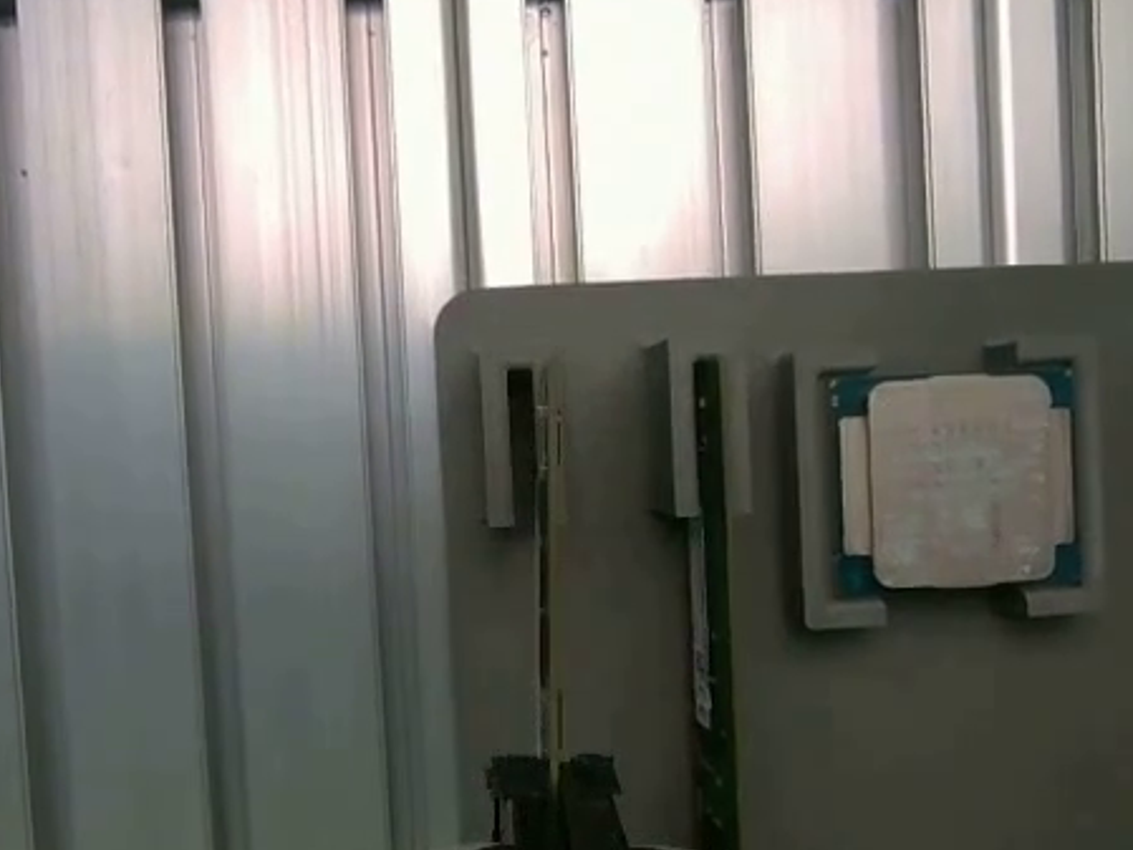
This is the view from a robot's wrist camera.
In this image, is the square silver processor @ (955, 465) narrower than 2 centimetres? (yes/no)

No

what depth is the square silver processor @ (955, 465) at
No need to be exact.

20 centimetres

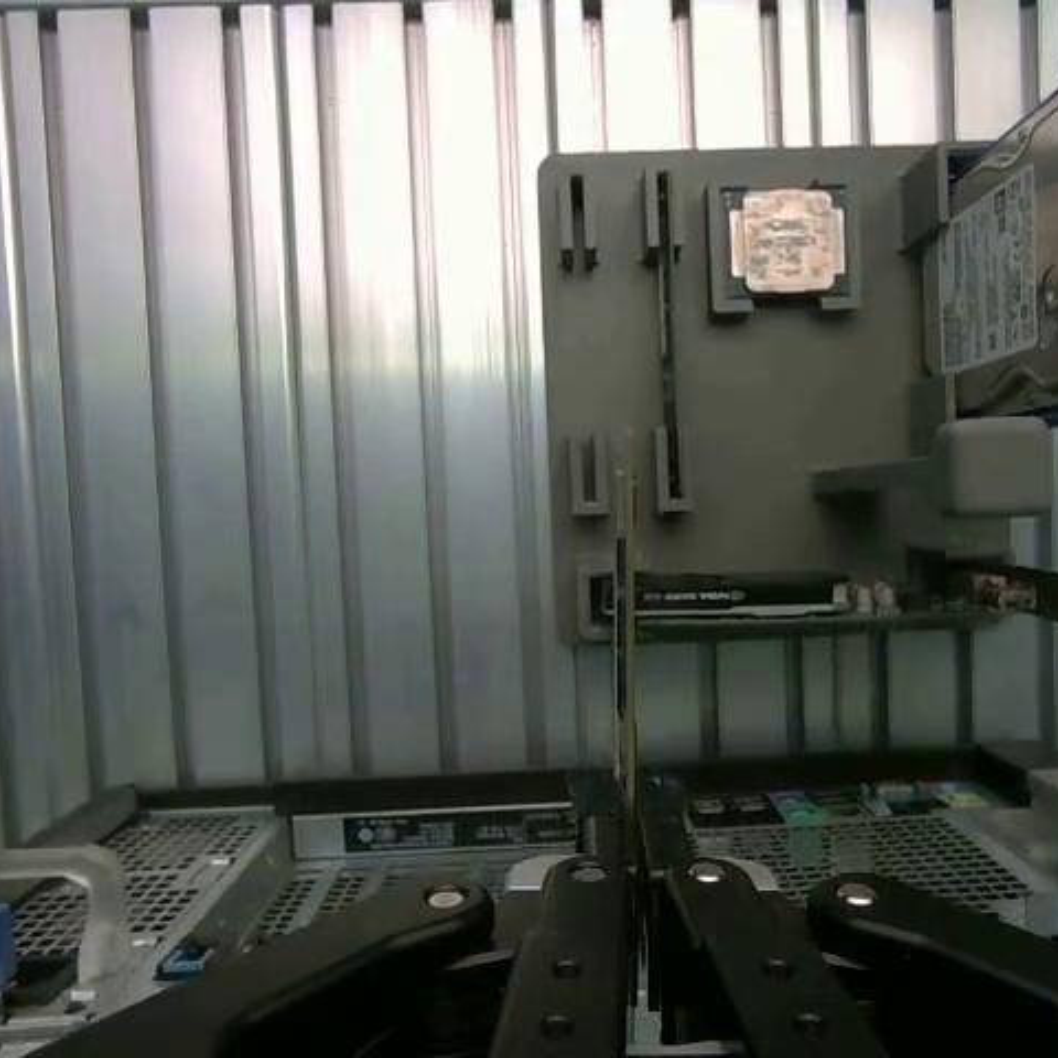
In this image, is the square silver processor chip @ (785, 232) narrower than 9 centimetres? (yes/no)

Yes

what depth is the square silver processor chip @ (785, 232) at
No need to be exact.

37 centimetres

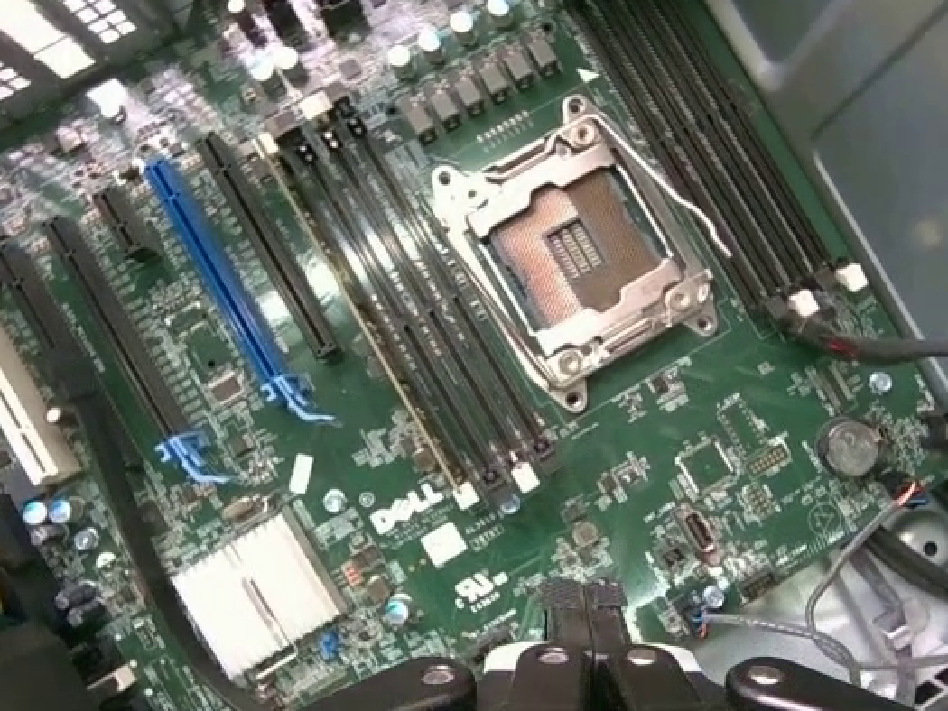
In this image, is the heatsink @ (253, 596) narrower than 7 centimetres? (yes/no)

Yes

what depth is the processor socket @ (582, 266) at
No need to be exact.

26 centimetres

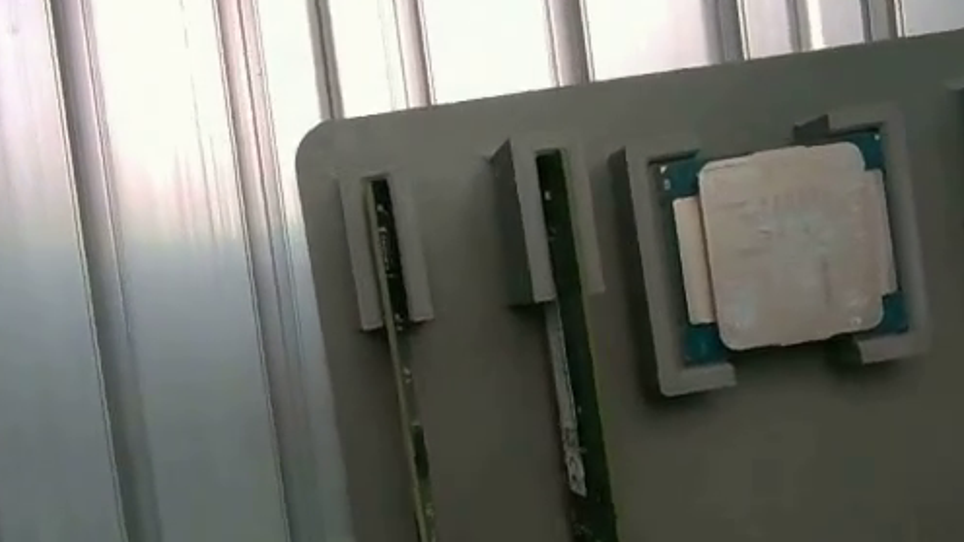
what depth is the square silver processor at
No need to be exact.

17 centimetres

